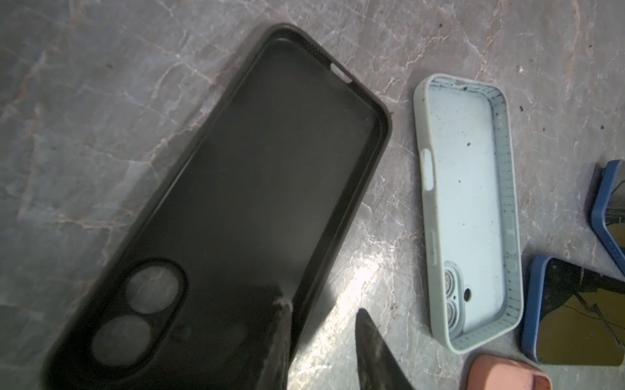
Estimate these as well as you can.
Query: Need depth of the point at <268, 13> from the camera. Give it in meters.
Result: 0.103 meters
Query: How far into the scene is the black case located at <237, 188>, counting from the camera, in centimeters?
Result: 9.4 centimeters
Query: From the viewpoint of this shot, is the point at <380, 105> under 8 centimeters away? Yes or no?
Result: no
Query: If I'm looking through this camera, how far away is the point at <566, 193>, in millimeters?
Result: 187 millimeters
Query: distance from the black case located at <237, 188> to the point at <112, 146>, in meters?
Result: 0.046 meters
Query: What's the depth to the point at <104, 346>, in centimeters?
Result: 7.7 centimeters
